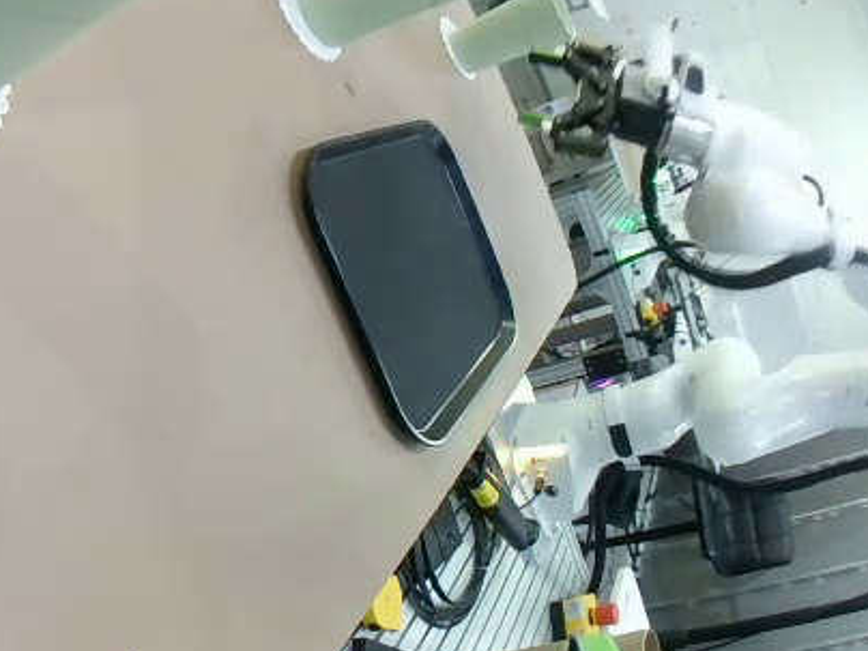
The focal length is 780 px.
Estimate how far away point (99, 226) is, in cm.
39.4
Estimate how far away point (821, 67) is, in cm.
354.0
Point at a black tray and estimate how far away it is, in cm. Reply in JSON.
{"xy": [392, 215], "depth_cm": 69.2}
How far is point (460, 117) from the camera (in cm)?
93.5
